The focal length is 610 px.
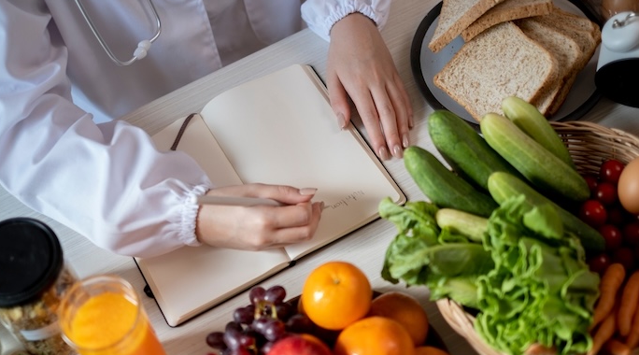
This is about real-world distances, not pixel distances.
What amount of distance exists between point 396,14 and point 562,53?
0.95ft

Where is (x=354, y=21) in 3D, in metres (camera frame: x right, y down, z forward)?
(0.06, -0.25, 0.98)

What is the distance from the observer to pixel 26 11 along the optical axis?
2.96ft

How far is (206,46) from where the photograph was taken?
1139 mm

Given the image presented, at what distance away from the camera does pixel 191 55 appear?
3.73 ft

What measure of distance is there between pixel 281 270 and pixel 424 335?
0.22m

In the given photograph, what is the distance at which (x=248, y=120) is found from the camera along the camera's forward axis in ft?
3.05

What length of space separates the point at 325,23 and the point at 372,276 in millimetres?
439

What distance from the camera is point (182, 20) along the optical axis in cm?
107

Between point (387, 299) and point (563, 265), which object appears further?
point (387, 299)

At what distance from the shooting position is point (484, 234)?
559 millimetres

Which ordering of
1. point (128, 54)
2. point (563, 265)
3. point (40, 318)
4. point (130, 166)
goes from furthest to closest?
point (128, 54)
point (130, 166)
point (40, 318)
point (563, 265)

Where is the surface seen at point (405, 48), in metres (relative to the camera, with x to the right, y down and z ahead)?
(0.14, -0.21, 0.99)

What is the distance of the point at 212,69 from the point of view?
1.19 meters

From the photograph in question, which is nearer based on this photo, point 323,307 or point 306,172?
point 323,307

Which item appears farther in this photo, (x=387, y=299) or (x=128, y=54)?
(x=128, y=54)

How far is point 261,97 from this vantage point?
0.95m

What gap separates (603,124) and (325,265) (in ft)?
1.55

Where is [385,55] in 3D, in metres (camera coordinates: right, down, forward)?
(0.10, -0.19, 0.95)

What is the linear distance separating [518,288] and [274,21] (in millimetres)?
834

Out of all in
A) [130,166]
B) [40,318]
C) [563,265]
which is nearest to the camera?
[563,265]

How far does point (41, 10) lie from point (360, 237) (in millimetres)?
619

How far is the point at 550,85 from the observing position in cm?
85
